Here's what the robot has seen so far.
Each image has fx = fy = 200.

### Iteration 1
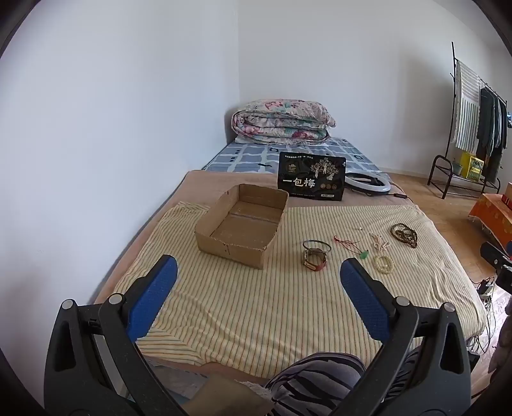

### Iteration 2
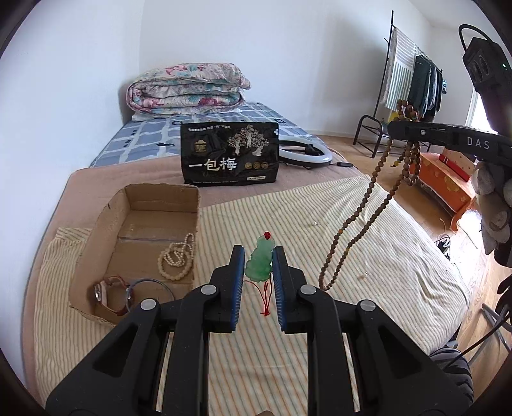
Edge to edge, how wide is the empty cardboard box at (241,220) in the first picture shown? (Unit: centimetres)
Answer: ~18.4cm
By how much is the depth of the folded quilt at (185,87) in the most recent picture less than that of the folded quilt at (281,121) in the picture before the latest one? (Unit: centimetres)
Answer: 36.4cm
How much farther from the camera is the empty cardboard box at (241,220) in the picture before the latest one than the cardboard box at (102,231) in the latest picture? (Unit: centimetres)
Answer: 29.2cm
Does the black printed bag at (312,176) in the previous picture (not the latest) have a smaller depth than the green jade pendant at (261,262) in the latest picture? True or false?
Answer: False
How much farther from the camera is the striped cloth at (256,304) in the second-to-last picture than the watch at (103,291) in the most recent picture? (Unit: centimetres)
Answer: 13.7cm
